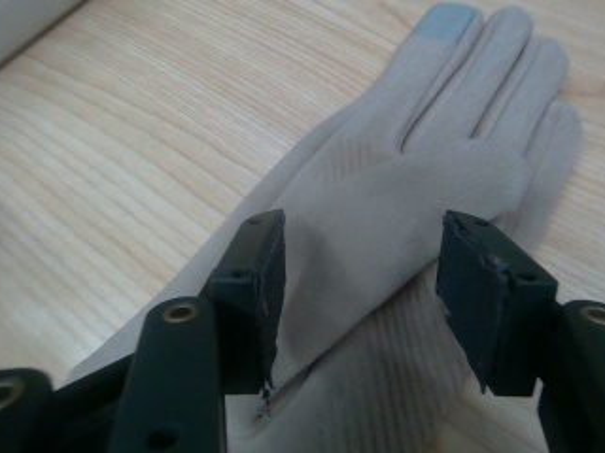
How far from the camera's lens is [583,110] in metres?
0.138

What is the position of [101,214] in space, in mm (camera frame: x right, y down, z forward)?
(-73, -4, 152)

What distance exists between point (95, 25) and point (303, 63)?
110mm

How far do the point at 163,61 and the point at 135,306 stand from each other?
0.361 ft

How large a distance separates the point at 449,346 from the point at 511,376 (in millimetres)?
23

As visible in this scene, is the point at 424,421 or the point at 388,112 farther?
the point at 388,112

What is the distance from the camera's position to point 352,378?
9.1cm

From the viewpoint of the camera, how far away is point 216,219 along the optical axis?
5.62 inches

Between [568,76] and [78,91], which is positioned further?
[78,91]

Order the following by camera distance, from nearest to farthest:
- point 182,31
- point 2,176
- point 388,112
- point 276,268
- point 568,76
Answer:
1. point 276,268
2. point 388,112
3. point 568,76
4. point 2,176
5. point 182,31

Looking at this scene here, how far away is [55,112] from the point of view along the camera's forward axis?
0.179 m

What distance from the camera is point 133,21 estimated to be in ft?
0.652

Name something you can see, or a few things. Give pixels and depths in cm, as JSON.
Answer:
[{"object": "beige glove", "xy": [414, 189], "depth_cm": 10.4}]

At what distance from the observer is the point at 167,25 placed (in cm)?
19.3

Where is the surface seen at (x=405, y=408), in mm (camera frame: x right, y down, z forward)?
(22, 40, 88)

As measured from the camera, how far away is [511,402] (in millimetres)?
103

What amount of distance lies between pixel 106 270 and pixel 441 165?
112mm

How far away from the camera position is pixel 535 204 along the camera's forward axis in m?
0.112
